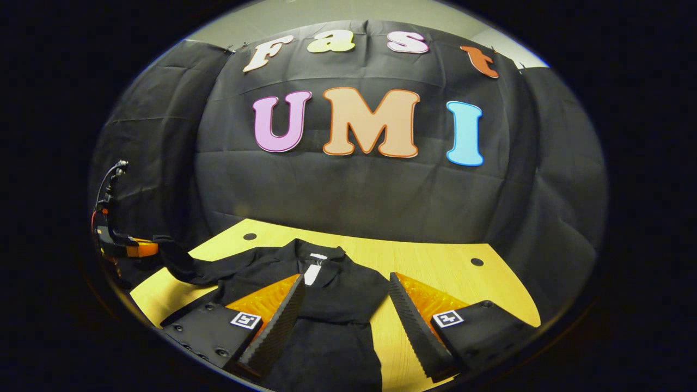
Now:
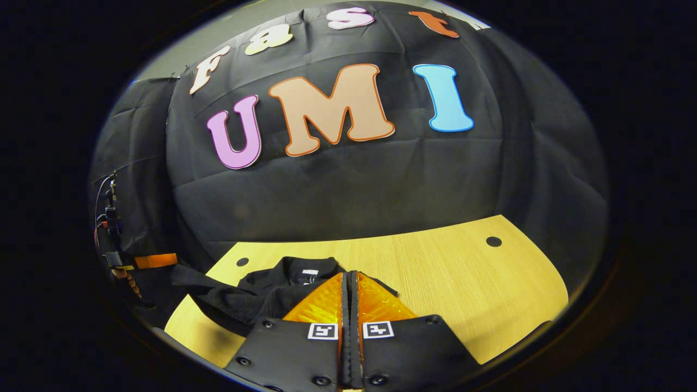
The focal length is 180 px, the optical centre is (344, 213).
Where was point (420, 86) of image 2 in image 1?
[448, 120]
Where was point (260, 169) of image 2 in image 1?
[292, 157]
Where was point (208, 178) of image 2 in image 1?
[237, 152]
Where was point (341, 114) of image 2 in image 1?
[378, 129]
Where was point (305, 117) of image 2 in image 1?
[348, 124]
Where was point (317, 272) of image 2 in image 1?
[325, 257]
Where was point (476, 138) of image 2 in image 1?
[481, 174]
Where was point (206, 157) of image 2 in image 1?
[242, 133]
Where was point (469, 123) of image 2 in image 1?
[479, 160]
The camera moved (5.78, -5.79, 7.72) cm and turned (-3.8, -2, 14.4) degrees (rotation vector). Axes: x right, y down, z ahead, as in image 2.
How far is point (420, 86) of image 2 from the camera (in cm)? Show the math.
Match in image 1: (448, 120)
Lens distortion: too large to triangulate
Estimated depth ≈ 38.1 cm
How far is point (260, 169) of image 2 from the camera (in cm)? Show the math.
Match in image 1: (292, 157)
Lens distortion: too large to triangulate
Estimated depth ≈ 57.6 cm
